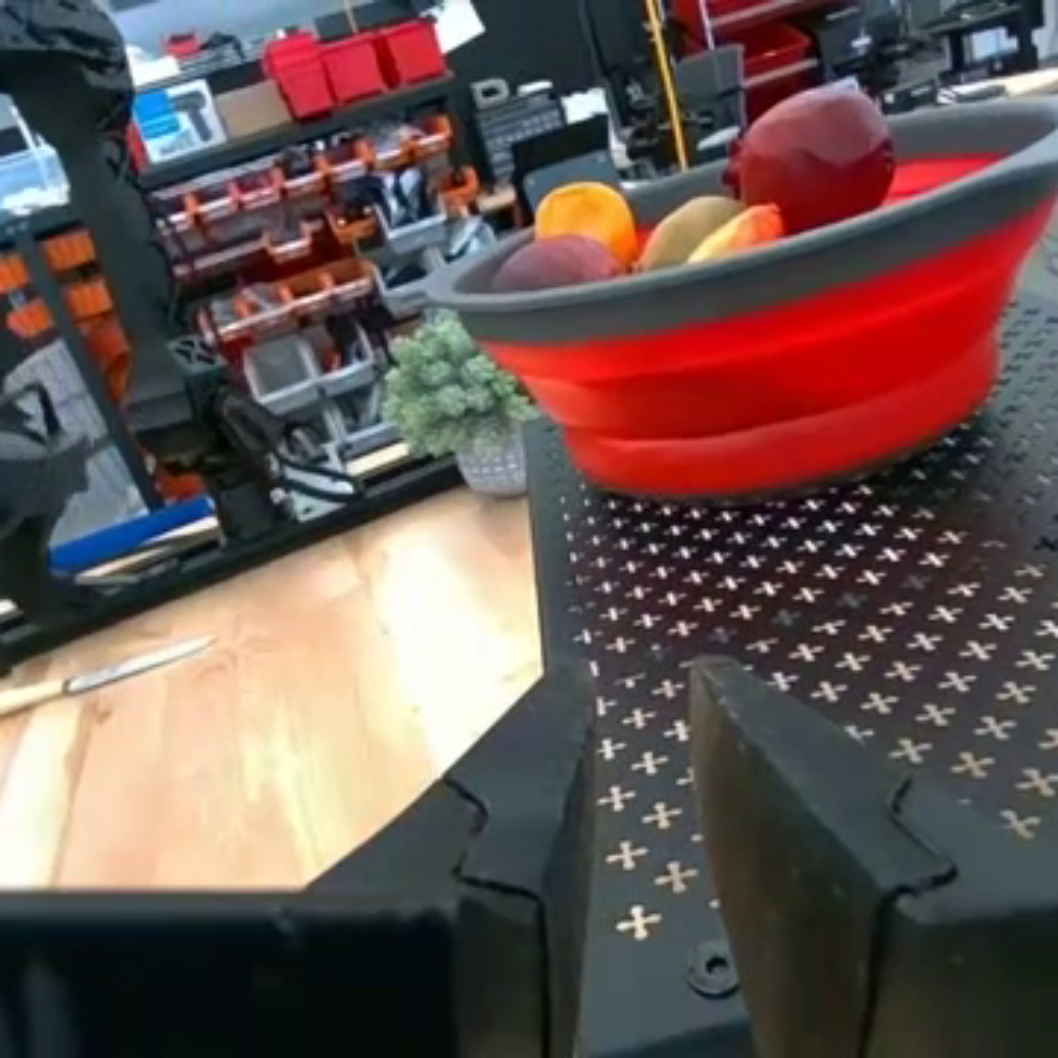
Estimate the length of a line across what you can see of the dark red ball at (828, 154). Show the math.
Physical span ≈ 4.9 cm
Edges: (733, 186), (889, 134)
Span in pixels = sqrt((889 - 733)^2 + (186 - 134)^2) = 164 px
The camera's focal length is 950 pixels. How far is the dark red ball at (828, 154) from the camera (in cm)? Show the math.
Distance from the camera = focal length * physical span / span in pixels = 950 * 4.9 / 164 = 28.4 cm
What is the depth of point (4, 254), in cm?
243.8
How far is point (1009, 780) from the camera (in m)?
0.163
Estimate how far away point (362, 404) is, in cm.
235.8
